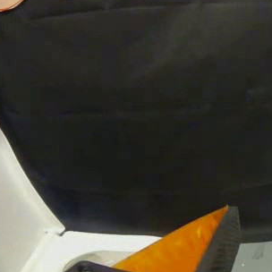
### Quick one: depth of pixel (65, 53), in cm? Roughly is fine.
111 centimetres

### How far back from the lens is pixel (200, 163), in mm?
1131 millimetres

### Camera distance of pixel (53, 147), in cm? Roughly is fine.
127 centimetres

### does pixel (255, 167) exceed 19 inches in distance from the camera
yes

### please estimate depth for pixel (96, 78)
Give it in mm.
1110 millimetres

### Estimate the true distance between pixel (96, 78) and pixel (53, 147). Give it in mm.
402 millimetres

